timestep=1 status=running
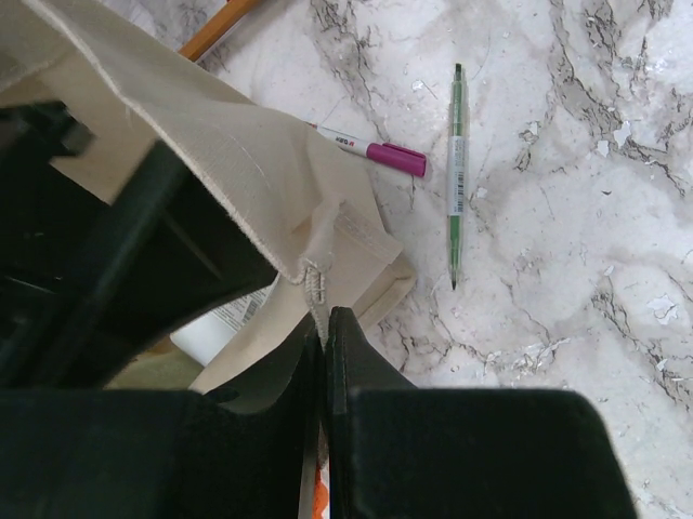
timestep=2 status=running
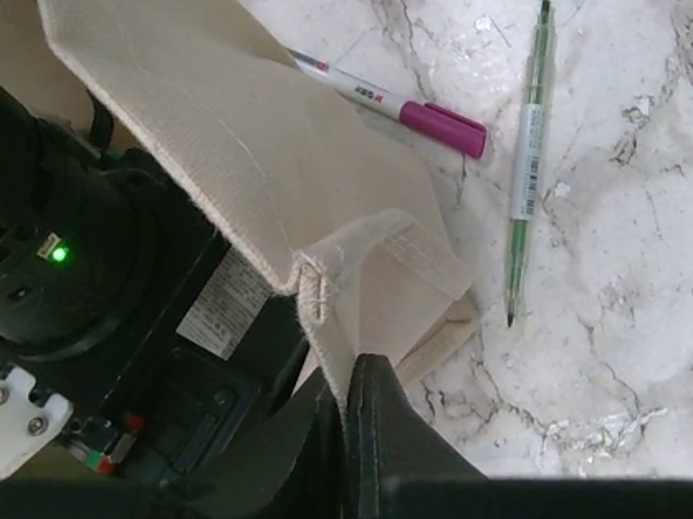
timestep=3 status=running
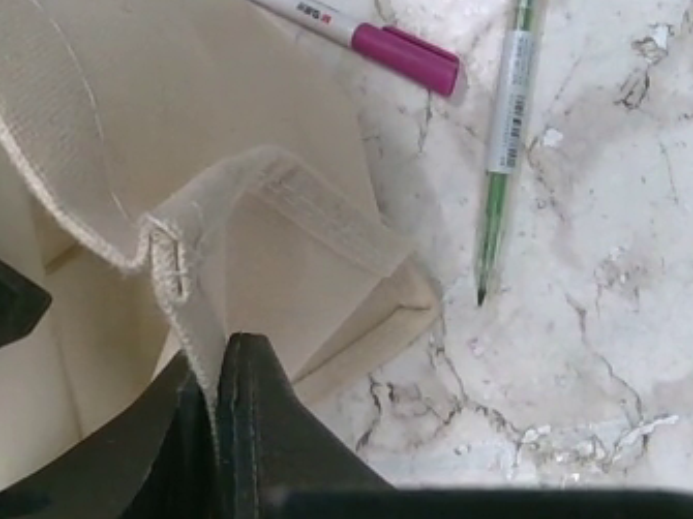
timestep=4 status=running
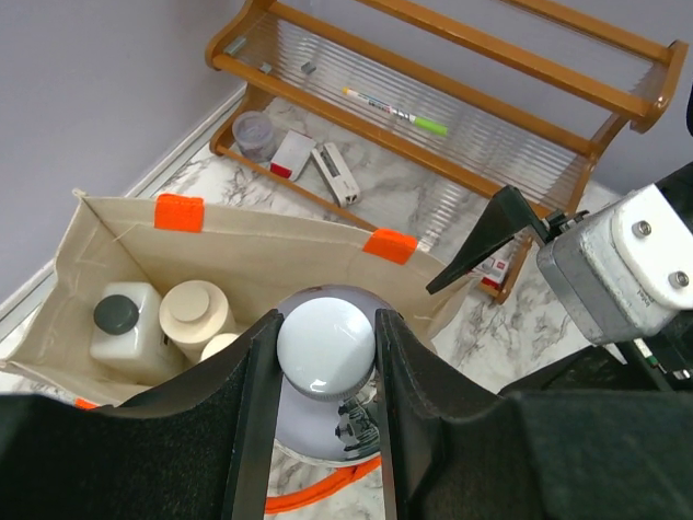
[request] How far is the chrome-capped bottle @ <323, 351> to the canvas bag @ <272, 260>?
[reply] 304 millimeters
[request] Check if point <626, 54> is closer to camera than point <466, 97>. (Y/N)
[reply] Y
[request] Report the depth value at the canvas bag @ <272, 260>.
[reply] 420 millimeters
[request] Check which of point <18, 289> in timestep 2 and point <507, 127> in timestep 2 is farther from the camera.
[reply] point <507, 127> in timestep 2
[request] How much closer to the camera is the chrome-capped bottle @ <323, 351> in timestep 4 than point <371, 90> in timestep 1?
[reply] 165 millimeters
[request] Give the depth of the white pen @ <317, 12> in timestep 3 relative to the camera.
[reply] 305 millimeters
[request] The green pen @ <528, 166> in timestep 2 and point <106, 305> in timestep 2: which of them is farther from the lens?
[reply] the green pen @ <528, 166> in timestep 2
